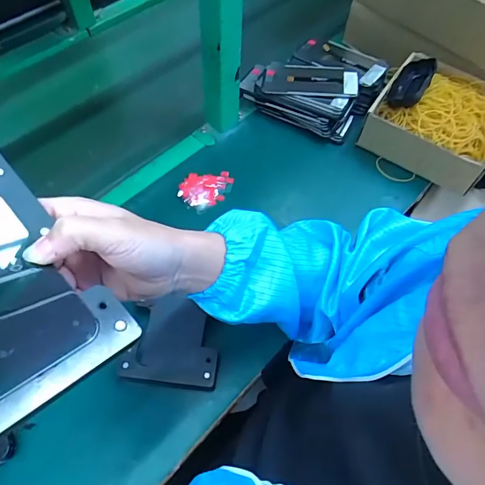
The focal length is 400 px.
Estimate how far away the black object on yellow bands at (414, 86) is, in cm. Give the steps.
Opposite edges: (428, 58), (395, 108)
True size: about 9.6 cm
Size in pixels = sqrt((428 - 395)^2 + (108 - 58)^2) = 60 px
Distance from the camera = focal length * true size / size in pixels = 400 * 9.6 / 60 = 64.0 cm
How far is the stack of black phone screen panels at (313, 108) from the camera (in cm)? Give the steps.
Opposite edges: (254, 65), (366, 112)
True size: about 21.4 cm
Size in pixels = sqrt((366 - 254)^2 + (112 - 65)^2) = 121 px
Distance from the camera = focal length * true size / size in pixels = 400 * 21.4 / 121 = 70.7 cm
